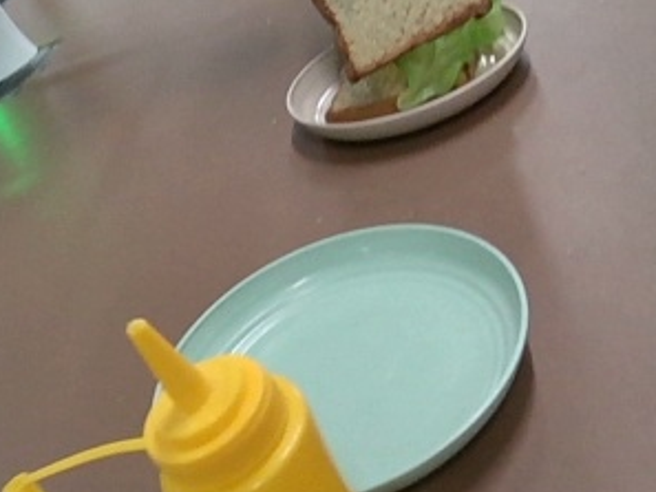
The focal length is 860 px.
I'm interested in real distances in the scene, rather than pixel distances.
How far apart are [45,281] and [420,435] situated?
0.390 meters

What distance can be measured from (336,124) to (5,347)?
11.57 inches

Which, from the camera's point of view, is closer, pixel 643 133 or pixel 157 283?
pixel 643 133

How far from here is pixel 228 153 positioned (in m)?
0.727

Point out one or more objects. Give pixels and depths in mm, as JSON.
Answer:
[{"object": "plate", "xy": [372, 345], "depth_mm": 447}]

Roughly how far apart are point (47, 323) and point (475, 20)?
386 mm

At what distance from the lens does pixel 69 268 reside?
0.666 m

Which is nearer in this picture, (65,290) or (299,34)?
(65,290)

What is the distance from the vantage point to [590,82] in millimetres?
603

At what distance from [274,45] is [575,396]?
62.2cm

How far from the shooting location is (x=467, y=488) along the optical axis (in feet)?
1.167

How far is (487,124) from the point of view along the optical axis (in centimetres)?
61.0

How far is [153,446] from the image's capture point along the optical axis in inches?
8.93

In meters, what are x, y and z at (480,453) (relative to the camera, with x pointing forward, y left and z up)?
(0.368, -0.067, -0.091)

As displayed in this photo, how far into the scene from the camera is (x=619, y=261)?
0.439 m

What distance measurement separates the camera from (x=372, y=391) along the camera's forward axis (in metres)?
0.419

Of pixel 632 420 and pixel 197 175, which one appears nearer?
pixel 632 420

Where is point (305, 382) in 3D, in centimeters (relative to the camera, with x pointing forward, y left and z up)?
(44.2, 1.1, -7.2)
